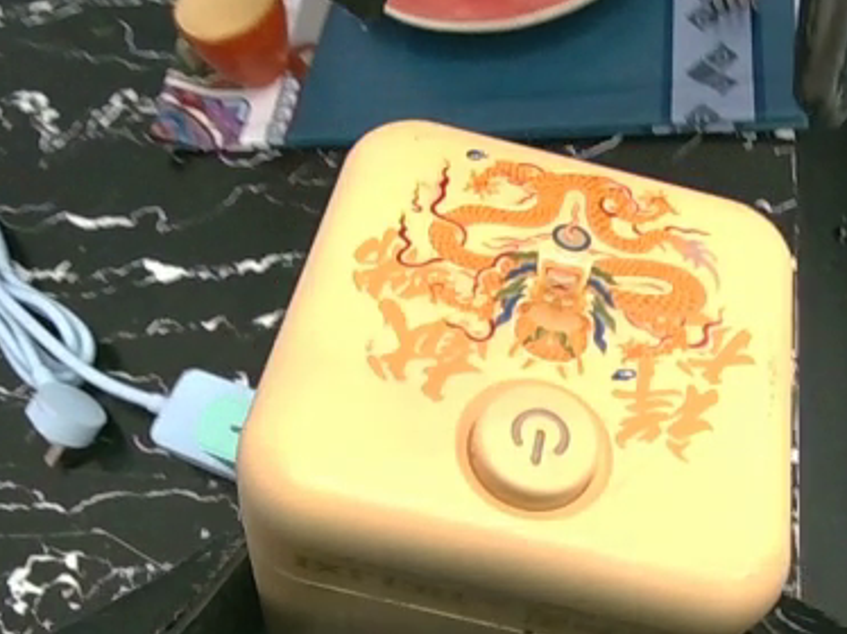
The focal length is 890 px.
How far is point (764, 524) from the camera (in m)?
0.09
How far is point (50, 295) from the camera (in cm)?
52.8
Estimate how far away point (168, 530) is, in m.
0.45
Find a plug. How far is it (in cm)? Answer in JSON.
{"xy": [66, 415], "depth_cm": 45.8}
